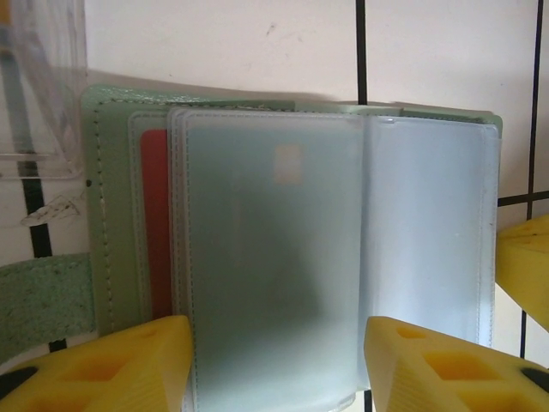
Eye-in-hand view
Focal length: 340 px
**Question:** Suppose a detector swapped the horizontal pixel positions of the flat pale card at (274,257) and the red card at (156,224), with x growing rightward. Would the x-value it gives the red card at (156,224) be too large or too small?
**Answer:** too large

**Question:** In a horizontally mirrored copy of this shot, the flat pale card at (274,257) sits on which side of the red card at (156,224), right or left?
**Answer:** left

